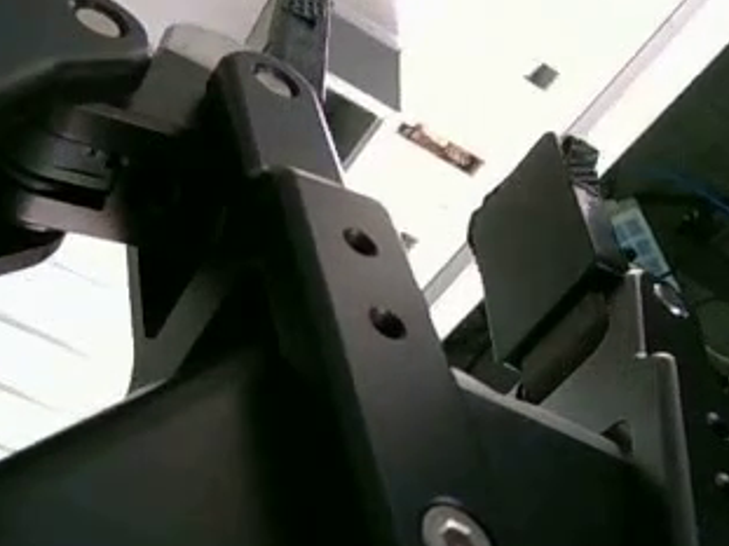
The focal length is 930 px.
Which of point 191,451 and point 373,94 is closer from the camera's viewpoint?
point 191,451

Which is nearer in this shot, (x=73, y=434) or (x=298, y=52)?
(x=73, y=434)

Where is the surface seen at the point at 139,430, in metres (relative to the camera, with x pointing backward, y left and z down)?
(-0.072, 0.018, 0.012)

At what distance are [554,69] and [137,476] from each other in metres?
0.262

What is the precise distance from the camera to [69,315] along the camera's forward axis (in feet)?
1.209

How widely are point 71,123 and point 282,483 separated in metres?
0.052

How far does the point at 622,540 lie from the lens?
9.0 centimetres

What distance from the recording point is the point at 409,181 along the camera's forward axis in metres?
0.334

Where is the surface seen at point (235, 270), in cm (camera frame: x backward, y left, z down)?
(-9.6, 1.3, 0.0)

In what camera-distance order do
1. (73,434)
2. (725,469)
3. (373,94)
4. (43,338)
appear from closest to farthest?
(73,434) → (725,469) → (373,94) → (43,338)

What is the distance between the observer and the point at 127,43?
0.355ft

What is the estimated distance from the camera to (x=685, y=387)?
105mm

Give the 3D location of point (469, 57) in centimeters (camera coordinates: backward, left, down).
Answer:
(-30.4, -3.4, -6.9)

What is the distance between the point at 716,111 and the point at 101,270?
3.427 ft

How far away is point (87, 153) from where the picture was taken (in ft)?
0.350

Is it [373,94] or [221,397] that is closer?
[221,397]

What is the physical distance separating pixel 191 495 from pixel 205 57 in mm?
70

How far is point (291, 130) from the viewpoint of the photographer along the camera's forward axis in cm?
11.0

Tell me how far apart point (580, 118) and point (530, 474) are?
24.2cm

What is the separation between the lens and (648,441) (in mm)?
100

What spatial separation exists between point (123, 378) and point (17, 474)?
1.117 ft

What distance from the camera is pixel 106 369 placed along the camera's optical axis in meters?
0.390

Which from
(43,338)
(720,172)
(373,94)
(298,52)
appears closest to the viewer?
(298,52)
